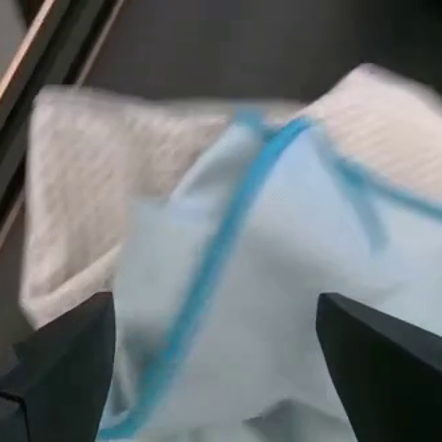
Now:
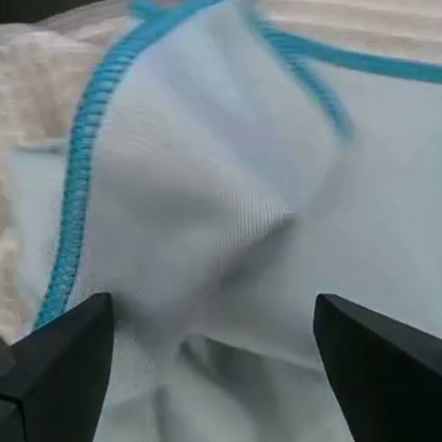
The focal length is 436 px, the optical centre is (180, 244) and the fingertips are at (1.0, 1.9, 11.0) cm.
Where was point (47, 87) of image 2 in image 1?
[148, 156]
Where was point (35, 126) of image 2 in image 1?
[133, 183]
